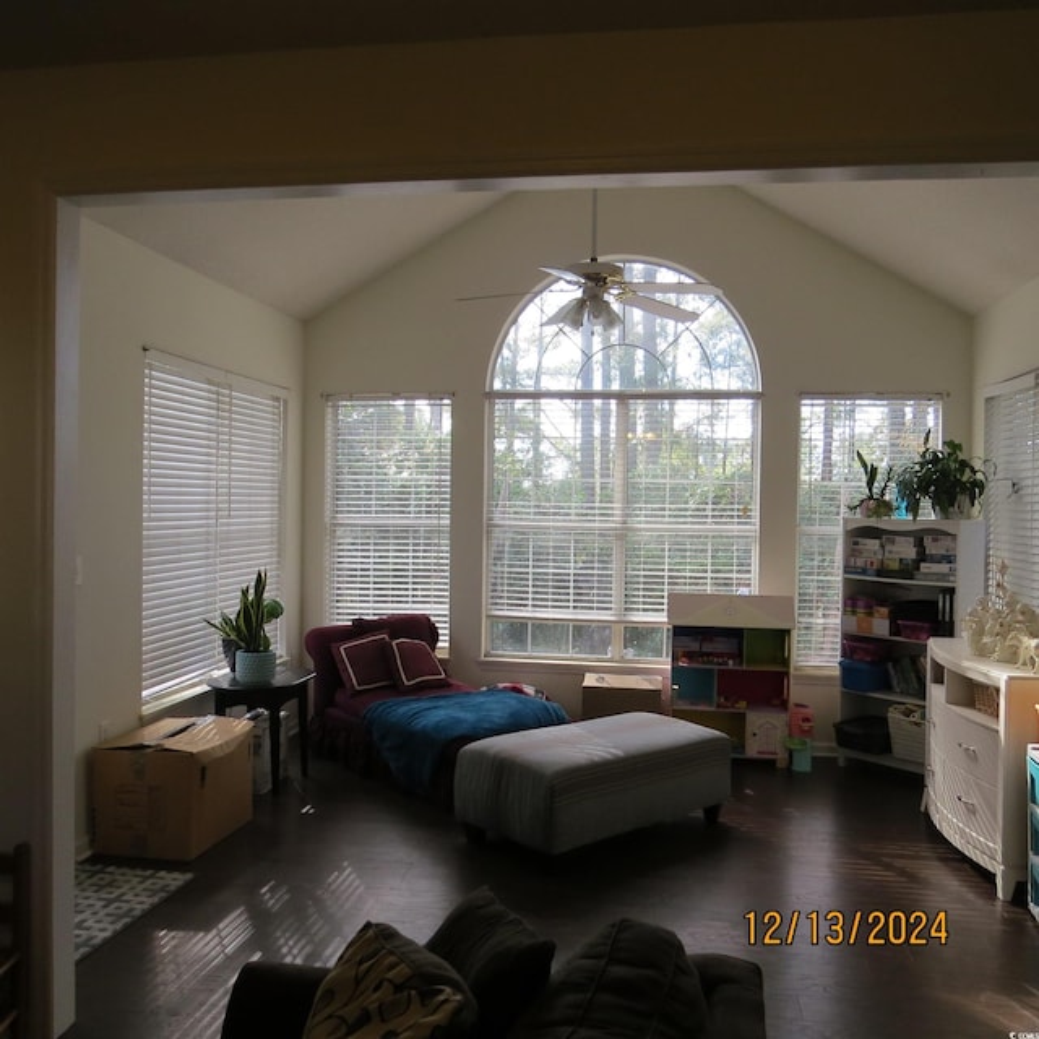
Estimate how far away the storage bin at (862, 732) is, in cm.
546.9
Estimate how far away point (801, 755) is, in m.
5.504
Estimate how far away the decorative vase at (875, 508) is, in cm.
546.1
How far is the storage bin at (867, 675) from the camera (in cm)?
552.0
